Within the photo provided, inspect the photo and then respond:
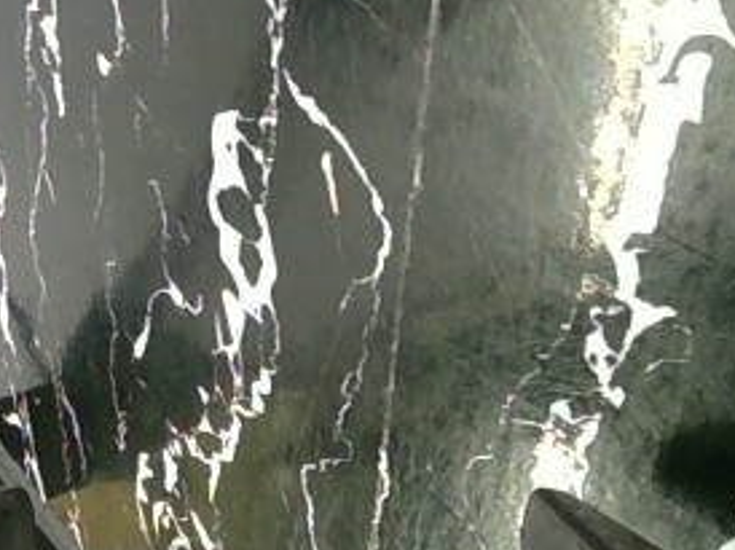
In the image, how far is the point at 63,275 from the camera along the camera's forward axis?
1.039 feet

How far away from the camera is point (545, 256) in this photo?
6.07 inches

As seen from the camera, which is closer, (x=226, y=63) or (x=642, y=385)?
(x=642, y=385)

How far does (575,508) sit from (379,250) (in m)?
0.067

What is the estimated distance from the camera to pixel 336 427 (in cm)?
21.2

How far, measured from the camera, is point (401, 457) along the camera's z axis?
196mm

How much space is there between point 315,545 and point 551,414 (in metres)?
0.090

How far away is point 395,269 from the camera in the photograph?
7.21 inches

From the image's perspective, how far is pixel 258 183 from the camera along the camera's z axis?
0.697ft

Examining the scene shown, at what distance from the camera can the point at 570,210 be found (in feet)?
0.488

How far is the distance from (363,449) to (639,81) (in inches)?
3.85

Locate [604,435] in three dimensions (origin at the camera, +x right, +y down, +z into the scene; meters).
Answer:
(0.034, 0.023, 0.153)

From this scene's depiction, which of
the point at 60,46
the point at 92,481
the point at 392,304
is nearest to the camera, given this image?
the point at 392,304

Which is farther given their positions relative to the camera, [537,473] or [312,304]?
[312,304]

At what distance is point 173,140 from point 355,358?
7.2 centimetres

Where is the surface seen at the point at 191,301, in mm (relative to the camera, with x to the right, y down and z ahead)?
(-42, 7, 250)

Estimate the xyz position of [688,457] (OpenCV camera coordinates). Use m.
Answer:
(0.043, 0.025, 0.142)

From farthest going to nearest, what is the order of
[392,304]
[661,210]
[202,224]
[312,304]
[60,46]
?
[60,46]
[202,224]
[312,304]
[392,304]
[661,210]

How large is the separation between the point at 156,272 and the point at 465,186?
119 mm

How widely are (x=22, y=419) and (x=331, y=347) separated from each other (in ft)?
0.765

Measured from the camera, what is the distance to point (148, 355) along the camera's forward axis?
0.914ft

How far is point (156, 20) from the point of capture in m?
0.228

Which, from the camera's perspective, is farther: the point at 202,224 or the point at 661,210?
the point at 202,224
